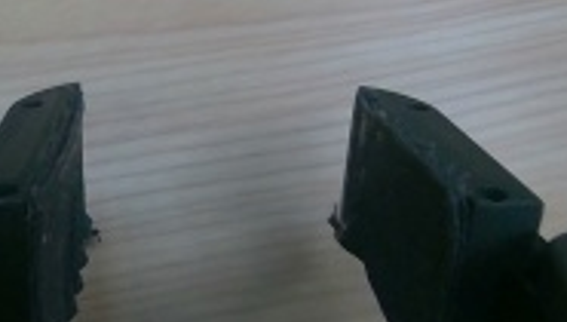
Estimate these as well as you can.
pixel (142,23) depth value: 128 mm
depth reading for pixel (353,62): 133 mm
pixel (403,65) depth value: 135 mm
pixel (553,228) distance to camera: 127 mm
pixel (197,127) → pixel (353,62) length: 34 mm
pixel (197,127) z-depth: 122 mm
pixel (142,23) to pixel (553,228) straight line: 83 mm
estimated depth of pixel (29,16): 123 mm
